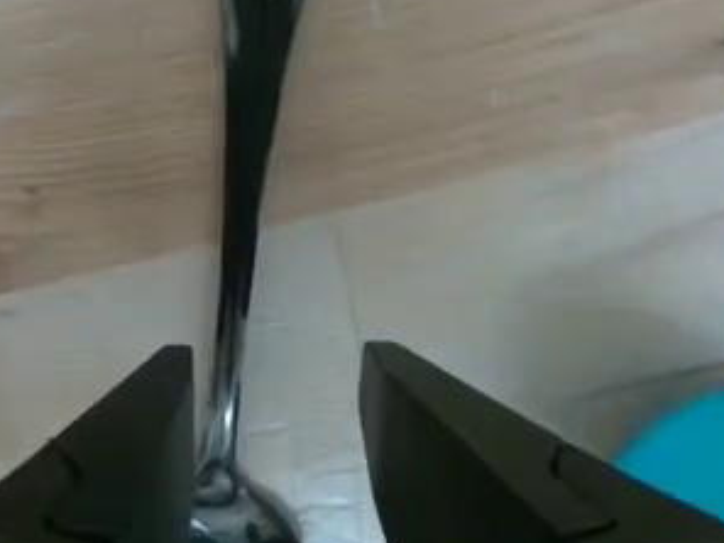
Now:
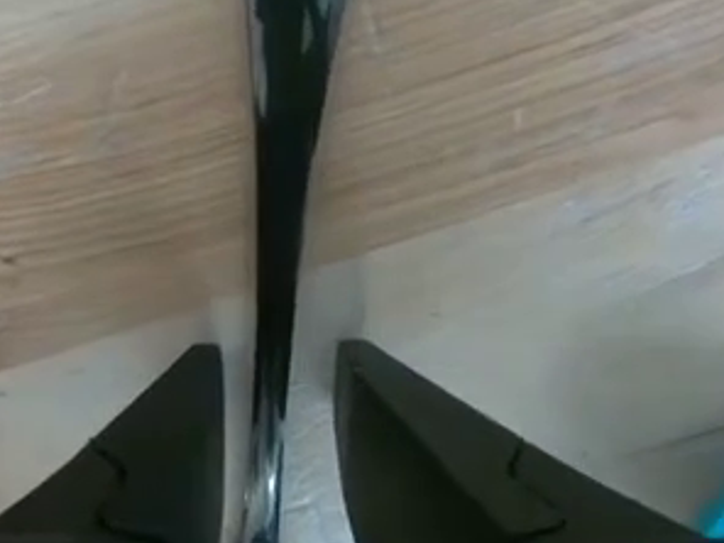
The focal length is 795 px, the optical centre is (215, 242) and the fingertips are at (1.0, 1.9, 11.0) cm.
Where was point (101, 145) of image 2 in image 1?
[125, 91]
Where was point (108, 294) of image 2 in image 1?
[116, 229]
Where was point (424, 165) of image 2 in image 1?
[405, 133]
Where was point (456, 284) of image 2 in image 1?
[424, 241]
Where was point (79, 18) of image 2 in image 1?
out of view
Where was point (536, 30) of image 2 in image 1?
[516, 22]
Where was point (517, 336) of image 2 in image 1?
[471, 290]
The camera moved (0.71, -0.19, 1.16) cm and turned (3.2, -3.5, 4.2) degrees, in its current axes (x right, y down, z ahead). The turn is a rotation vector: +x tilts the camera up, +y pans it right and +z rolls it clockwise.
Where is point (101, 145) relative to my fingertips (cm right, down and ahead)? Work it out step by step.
Same point in image 1: (125, 91)
Lens distortion: small
Without the rotation = (125, 91) rotated by (-3.2, 3.5, -4.2) degrees = (165, 142)
Disparity in x = 165 - 101 = 64 px
Pixels from centre = 165 - 215 = -50 px
Depth = (focal length * move right - pixels from centre * move ahead) / disparity = (795 * 0.71 - (-50) * 1.16) / 64 = (564.45 - (-58)) / 64 = 622.45 / 64 = 9.7 cm
Right of the camera = (x - centre x) * depth / focal length = (101 - 215) * 9.7 / 795 = -1.4 cm
Down from the camera = (y - centre y) * depth / focal length = (145 - 242) * 9.7 / 795 = -1.2 cm
Offset = (right, down, depth) - fingertips = (-1.4, -1.2, 9.7) - (1.0, 1.9, 11.0) = (-2.4, -3.1, -1.3) cm
Is that point where the fingertips would close? no
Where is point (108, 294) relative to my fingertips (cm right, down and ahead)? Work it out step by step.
Same point in image 1: (116, 229)
Lens distortion: small
Without the rotation = (116, 229) rotated by (-3.2, 3.5, -4.2) degrees = (166, 279)
Disparity in x = 166 - 108 = 58 px
Pixels from centre = 166 - 215 = -49 px
Depth = (focal length * move right - pixels from centre * move ahead) / disparity = (795 * 0.71 - (-49) * 1.16) / 58 = (564.45 - (-56.84)) / 58 = 621.29 / 58 = 10.7 cm
Right of the camera = (x - centre x) * depth / focal length = (108 - 215) * 10.7 / 795 = -1.4 cm
Down from the camera = (y - centre y) * depth / focal length = (294 - 242) * 10.7 / 795 = 0.7 cm
Offset = (right, down, depth) - fingertips = (-1.4, 0.7, 10.7) - (1.0, 1.9, 11.0) = (-2.4, -1.2, -0.3) cm
Is that point where the fingertips would close? maybe
